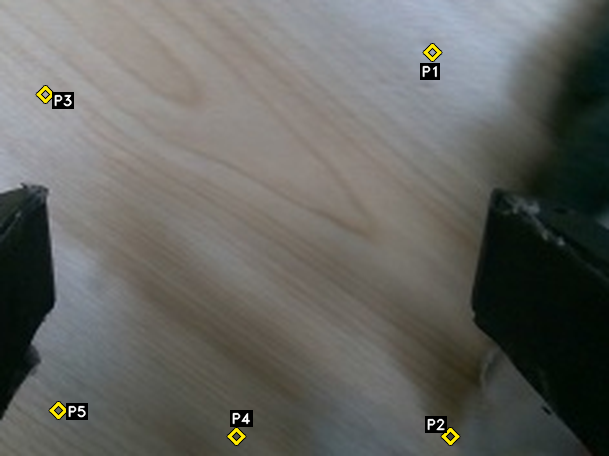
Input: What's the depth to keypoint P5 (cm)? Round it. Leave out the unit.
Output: 12
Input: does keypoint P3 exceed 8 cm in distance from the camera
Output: yes
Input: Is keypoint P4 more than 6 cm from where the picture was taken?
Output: yes
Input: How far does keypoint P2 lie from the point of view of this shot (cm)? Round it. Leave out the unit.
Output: 14
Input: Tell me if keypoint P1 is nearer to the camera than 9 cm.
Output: no
